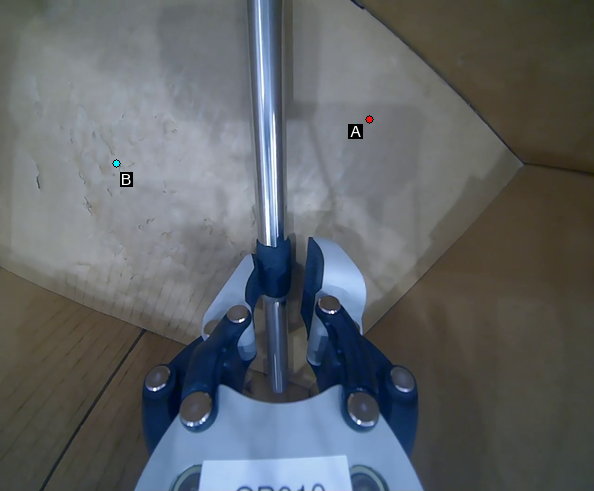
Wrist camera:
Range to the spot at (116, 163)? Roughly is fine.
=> 18 centimeters
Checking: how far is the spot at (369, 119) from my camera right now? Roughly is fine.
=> 16 centimeters
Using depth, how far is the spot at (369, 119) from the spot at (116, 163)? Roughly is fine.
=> 20 centimeters
